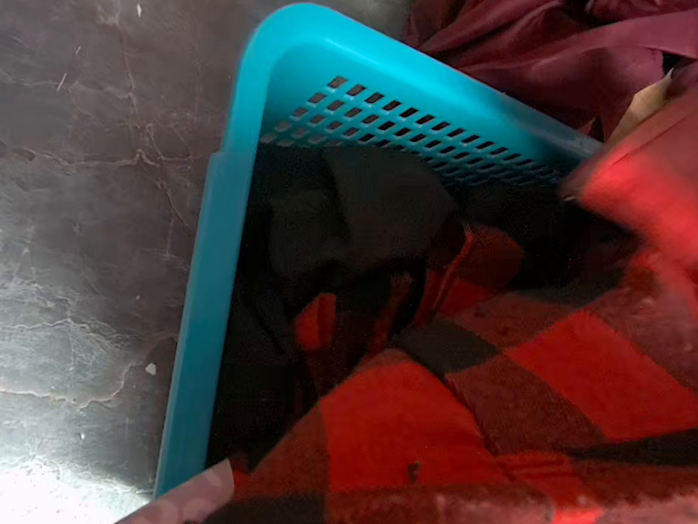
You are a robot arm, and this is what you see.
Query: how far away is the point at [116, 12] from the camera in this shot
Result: roughly 23.9 cm
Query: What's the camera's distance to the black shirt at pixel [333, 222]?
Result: roughly 21.7 cm
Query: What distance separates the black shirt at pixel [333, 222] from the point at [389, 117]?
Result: roughly 6.4 cm
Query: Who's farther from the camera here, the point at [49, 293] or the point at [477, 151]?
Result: the point at [477, 151]
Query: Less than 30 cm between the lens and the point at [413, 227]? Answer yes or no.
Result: yes
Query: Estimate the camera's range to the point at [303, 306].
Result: roughly 22.4 cm
